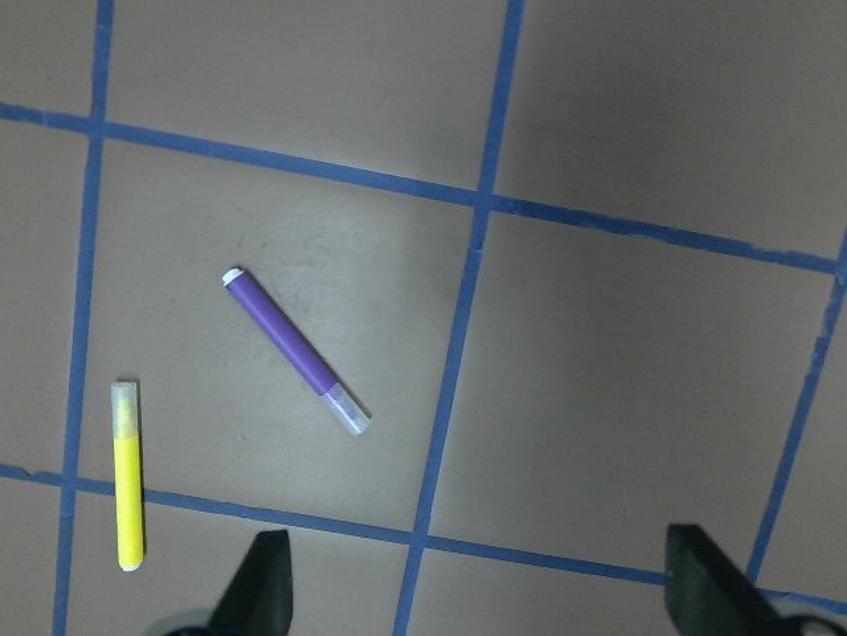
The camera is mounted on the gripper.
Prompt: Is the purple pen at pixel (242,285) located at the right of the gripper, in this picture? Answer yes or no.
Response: No.

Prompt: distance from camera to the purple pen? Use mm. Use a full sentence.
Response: Measured from the camera, the purple pen is 384 mm away.

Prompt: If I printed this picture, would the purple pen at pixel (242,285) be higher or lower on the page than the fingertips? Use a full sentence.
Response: In the picture, the purple pen at pixel (242,285) appears higher than the fingertips.

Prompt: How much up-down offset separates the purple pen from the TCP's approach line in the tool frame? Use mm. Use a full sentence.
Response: Relative to where the jaws point in the wrist view, the purple pen is 53 mm up.

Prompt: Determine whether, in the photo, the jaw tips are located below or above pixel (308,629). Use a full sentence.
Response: In the photo, the jaw tips are above pixel (308,629).

